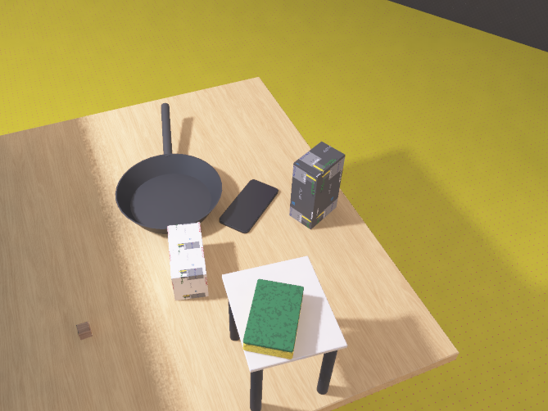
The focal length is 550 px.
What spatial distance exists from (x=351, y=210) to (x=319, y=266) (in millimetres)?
181

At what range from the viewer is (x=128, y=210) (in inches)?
47.68

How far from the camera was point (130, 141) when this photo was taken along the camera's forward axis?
55.04 inches

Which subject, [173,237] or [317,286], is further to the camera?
[173,237]

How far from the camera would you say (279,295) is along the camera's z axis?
847 millimetres

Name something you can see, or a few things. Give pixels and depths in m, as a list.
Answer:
- pan (168, 187): 1.281 m
- box (315, 184): 1.112 m
- block (84, 330): 0.995 m
- phone (248, 206): 1.243 m

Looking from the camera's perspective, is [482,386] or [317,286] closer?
[317,286]

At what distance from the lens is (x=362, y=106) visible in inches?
105.35

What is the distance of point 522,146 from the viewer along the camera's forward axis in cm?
250.9

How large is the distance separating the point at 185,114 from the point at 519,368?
129.9 centimetres

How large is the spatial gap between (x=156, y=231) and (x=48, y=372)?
0.353 meters

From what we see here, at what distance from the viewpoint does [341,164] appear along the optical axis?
1.156m

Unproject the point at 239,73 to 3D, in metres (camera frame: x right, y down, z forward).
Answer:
(-0.180, -0.690, 2.845)

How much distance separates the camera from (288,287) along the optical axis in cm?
85.7

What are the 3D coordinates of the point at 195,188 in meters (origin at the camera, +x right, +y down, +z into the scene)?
(-0.186, -0.040, 1.282)

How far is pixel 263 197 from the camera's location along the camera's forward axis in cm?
126.4

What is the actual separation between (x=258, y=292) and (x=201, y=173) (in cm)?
51.6

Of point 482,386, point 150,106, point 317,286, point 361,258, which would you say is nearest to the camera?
point 317,286
